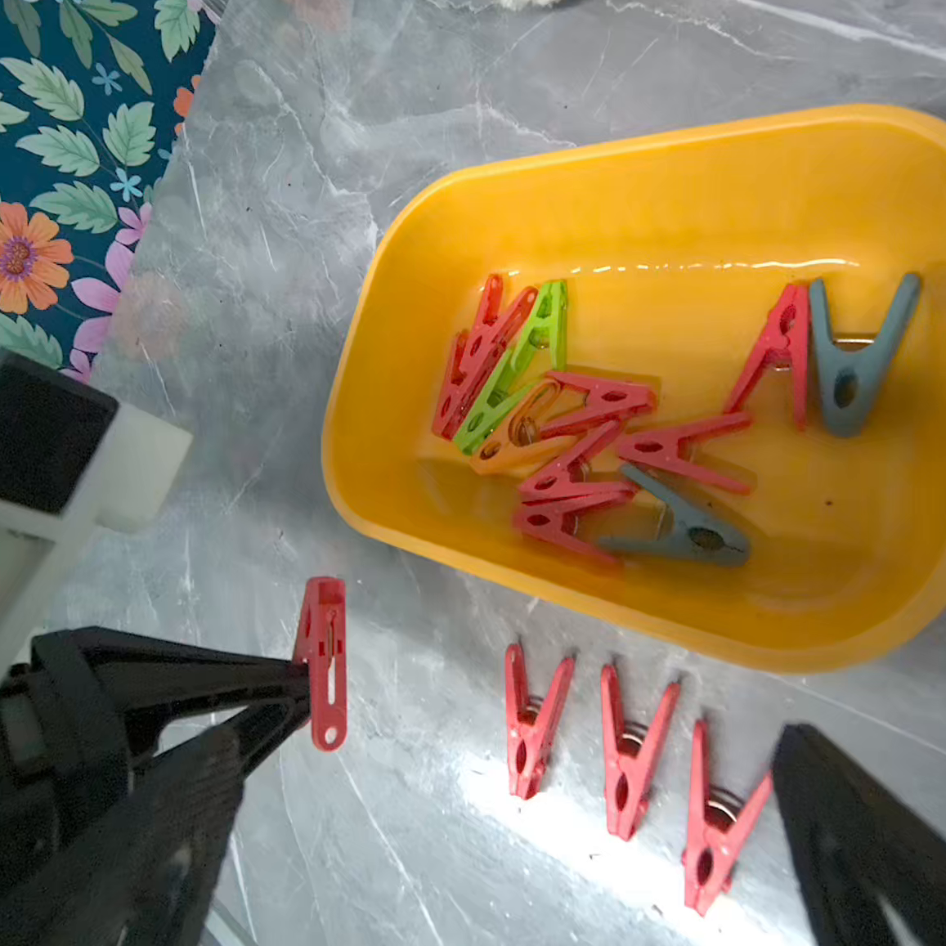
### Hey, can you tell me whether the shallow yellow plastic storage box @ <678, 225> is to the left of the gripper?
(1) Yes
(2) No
(2) No

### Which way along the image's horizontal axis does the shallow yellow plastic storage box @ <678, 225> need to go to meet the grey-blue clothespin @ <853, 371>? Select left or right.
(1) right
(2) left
(1) right

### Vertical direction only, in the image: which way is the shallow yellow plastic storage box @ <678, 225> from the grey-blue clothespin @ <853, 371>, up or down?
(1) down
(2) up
(2) up

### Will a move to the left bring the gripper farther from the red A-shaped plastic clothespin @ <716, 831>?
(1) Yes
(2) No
(1) Yes

